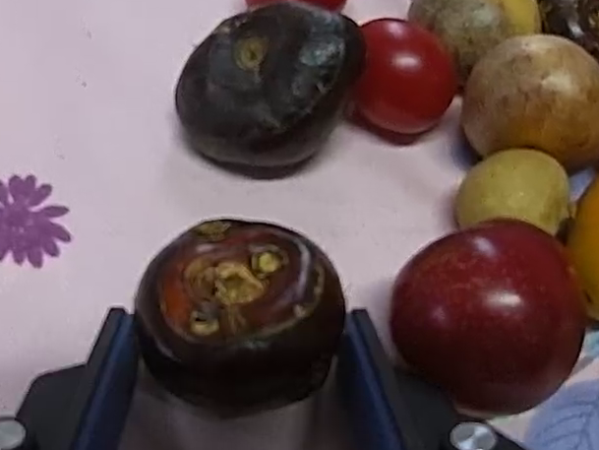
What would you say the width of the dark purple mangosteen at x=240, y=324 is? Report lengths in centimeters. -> It's about 4.0 cm across.
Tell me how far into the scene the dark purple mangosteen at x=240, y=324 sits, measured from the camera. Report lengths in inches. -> 4.1 in or so.
